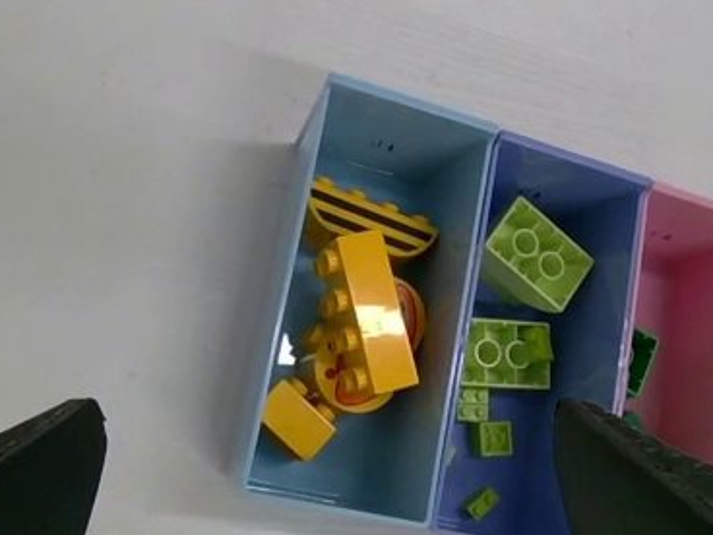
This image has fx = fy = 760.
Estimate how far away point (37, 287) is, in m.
0.329
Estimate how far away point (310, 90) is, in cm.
37.5
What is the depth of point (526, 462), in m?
0.374
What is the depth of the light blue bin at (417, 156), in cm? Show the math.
Physical size ≈ 18.2 cm
Edge pixels: (328, 505), (406, 98)
Size in pixels = √((406 − 328)² + (505 − 98)²) = 414 px
Distance from the camera = focal length × physical size ÷ size in pixels = 760 × 18.2 ÷ 414 = 33.4 cm
